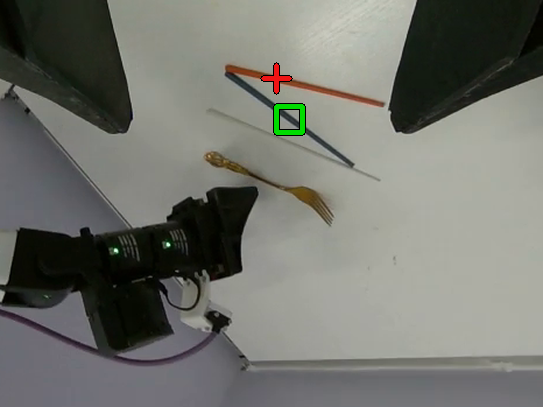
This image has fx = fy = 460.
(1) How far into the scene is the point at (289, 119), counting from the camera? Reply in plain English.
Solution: The camera is 53.5 centimetres from the point at (289, 119).
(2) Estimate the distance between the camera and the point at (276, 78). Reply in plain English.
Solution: I'd say 50.5 centimetres.
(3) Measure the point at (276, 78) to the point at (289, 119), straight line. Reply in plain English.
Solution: It comes to 5.3 centimetres.
